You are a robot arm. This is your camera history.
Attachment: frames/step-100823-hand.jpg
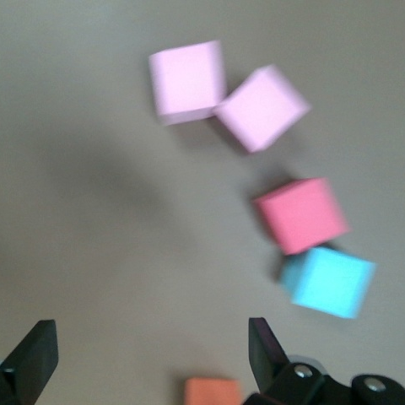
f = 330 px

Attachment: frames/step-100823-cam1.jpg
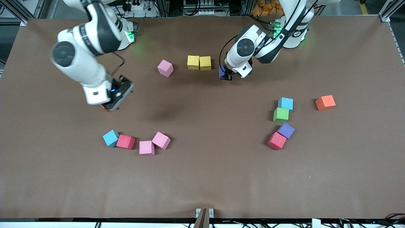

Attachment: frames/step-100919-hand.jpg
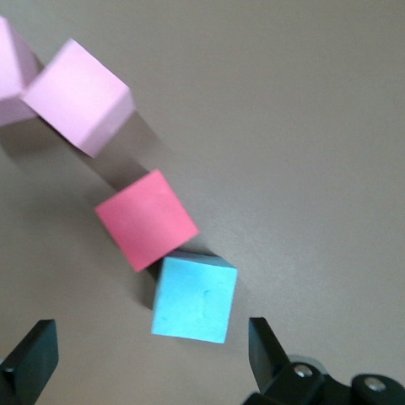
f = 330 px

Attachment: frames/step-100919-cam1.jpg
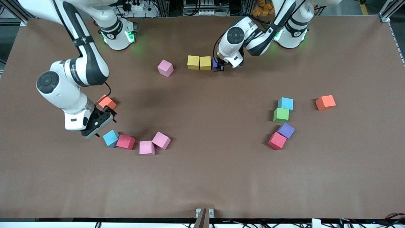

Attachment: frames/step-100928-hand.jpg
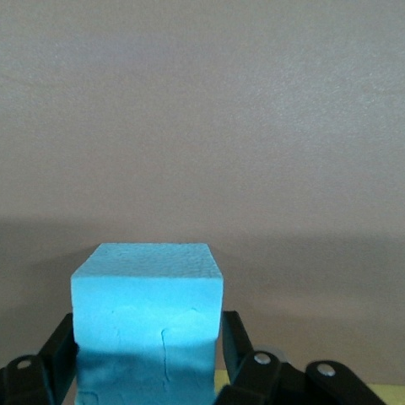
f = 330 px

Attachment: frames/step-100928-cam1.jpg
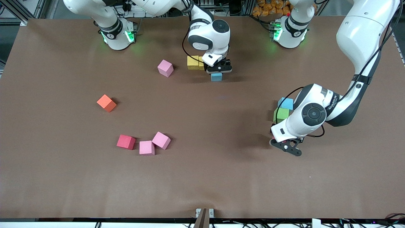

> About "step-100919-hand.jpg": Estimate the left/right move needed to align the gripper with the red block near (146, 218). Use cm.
1.0 to the left
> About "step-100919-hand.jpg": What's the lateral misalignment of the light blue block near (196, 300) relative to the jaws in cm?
2.8 to the right
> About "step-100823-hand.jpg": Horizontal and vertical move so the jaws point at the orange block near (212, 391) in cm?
5.7 to the right and 18.0 down
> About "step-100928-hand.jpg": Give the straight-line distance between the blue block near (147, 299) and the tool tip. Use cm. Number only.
4.6
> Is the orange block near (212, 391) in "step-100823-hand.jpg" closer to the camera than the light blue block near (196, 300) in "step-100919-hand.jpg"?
Nope.
